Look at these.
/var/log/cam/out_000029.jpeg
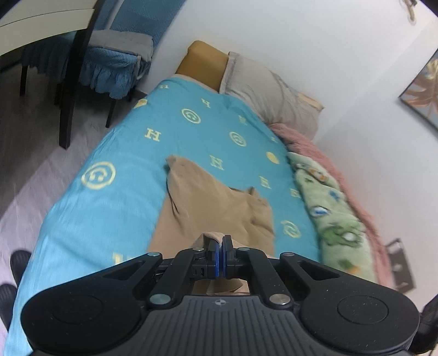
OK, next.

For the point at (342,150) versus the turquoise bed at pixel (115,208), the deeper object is the point at (342,150).
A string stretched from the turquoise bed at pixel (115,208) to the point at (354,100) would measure 156.6 centimeters.
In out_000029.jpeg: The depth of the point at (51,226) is 26.2 centimeters.
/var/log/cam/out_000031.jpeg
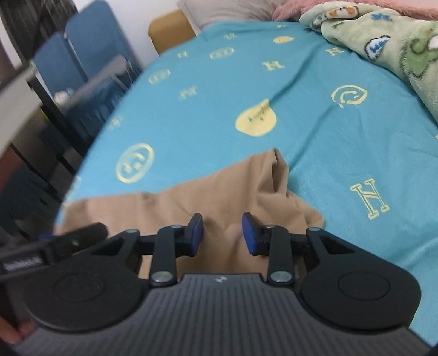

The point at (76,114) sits 84.4 centimeters from the camera.
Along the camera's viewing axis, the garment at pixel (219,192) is 16.0 centimeters out.
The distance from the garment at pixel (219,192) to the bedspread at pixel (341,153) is 16.6 centimeters.
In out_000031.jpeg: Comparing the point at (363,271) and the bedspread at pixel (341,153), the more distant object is the bedspread at pixel (341,153).
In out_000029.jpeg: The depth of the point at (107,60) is 66.8 centimeters.
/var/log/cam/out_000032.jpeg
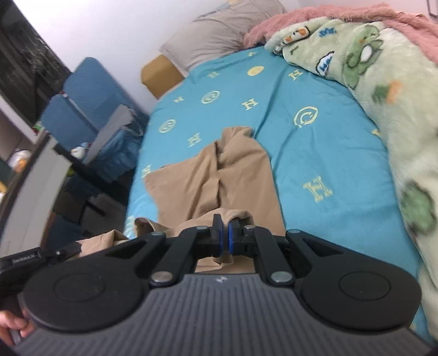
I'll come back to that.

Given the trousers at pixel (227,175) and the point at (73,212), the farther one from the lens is the point at (73,212).
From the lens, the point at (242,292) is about 5.3 centimeters away.
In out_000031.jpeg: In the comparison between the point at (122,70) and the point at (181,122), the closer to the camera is the point at (181,122).
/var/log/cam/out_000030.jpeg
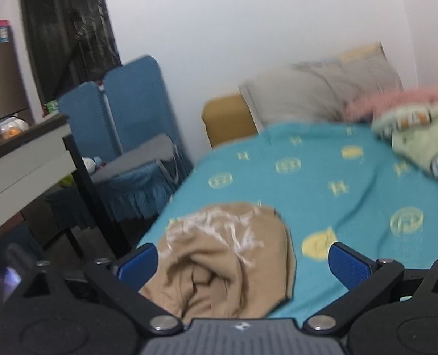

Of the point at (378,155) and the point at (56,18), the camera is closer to the point at (378,155).
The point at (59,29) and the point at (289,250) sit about 198.5 centimeters from each other.
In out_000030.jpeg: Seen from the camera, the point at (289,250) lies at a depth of 41.2 centimeters.
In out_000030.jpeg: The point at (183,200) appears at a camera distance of 76.3 centimeters.
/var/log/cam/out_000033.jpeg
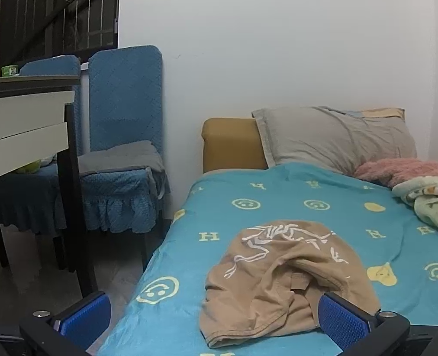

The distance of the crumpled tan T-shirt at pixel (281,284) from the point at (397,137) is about 107.4 centimeters.
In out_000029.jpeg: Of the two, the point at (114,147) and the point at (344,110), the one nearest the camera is the point at (114,147).
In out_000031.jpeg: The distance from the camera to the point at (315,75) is 34.9 centimeters.
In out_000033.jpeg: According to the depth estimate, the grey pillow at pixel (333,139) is 119.5 centimeters from the camera.
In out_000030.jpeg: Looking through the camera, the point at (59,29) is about 143.3 centimeters away.
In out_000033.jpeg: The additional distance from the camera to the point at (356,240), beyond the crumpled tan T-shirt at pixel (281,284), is 23.6 centimeters.
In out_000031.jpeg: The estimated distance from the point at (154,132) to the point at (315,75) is 33.5 centimeters.
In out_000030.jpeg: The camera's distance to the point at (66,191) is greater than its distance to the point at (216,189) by 46.5 centimeters.
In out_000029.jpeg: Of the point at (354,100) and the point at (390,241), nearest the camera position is the point at (390,241).
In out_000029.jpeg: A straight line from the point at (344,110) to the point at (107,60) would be 150.7 centimeters long.
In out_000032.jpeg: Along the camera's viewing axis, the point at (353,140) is 34.2 centimeters out.
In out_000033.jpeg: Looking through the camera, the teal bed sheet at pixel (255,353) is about 35.0 centimeters away.
